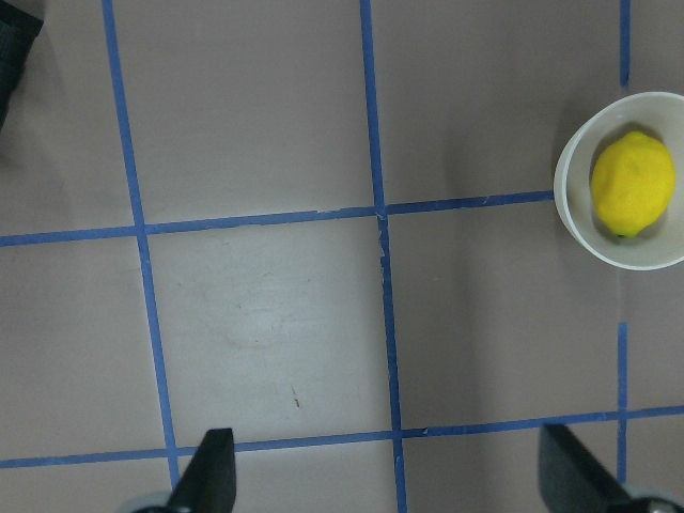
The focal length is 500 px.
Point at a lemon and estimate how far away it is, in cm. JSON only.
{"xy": [633, 181], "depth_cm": 43.0}
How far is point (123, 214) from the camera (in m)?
0.488
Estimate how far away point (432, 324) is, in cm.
50.8
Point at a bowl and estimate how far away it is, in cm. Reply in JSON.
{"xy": [652, 112], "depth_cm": 44.0}
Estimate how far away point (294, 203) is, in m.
0.488
